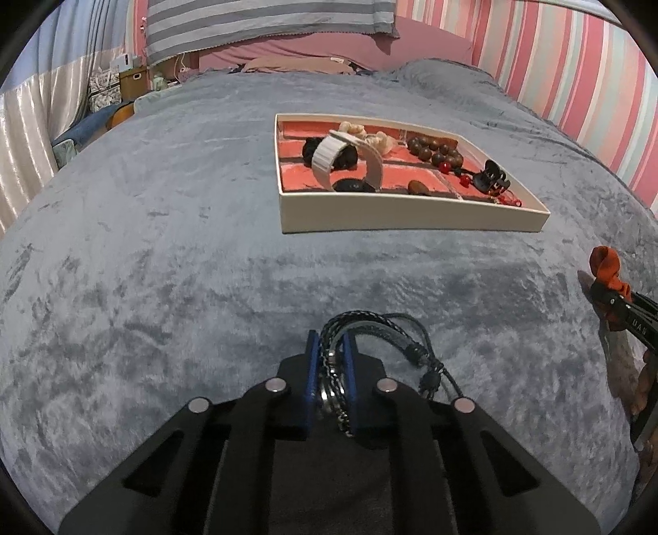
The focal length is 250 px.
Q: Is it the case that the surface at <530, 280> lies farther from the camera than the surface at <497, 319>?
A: yes
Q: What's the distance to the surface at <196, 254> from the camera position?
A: 6.4 in
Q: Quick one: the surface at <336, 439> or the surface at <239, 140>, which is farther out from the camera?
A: the surface at <239, 140>
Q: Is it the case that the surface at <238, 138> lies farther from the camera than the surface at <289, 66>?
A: no
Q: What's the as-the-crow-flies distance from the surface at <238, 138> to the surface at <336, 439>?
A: 14.9 in
